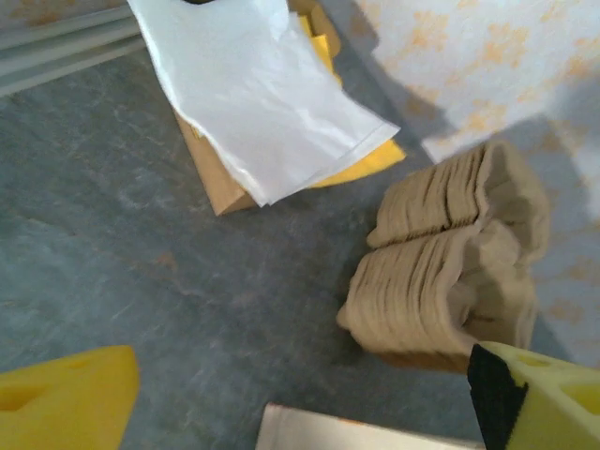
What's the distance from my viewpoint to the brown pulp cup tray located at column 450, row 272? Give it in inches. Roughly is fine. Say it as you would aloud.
eleven inches
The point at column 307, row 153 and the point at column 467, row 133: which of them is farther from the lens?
the point at column 467, row 133
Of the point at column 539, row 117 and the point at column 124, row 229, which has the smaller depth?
the point at column 124, row 229
